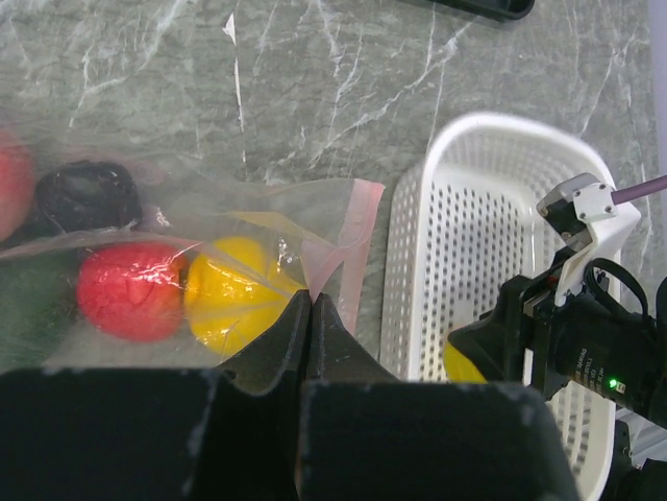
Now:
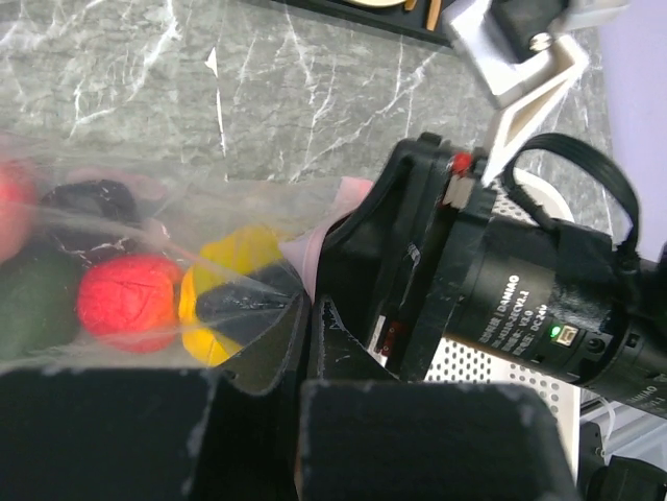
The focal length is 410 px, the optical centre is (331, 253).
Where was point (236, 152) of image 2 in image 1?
[254, 128]
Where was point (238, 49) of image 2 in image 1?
[258, 15]
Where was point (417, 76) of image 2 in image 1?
[449, 48]
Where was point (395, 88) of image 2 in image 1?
[426, 61]
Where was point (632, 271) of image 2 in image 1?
moved
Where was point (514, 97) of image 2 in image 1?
moved
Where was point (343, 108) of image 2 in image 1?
[369, 81]
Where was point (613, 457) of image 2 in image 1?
[648, 460]
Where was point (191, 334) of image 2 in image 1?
[205, 323]
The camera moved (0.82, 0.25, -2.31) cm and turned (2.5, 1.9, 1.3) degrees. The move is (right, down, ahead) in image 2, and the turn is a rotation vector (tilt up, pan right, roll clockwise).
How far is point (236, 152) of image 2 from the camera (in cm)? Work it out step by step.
Match in image 1: (254, 128)
Lens distortion: small
Corrected for the turn = (254, 128) rotated by (-2.5, -1.9, -1.3) degrees = (238, 148)
Parallax in y = 148 - 152 = -4 px, too small to triangulate
Estimated depth ≈ 36.4 cm
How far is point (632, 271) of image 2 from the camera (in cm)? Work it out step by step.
Match in image 1: it moved, so can't triangulate
Estimated depth ≈ 14.1 cm
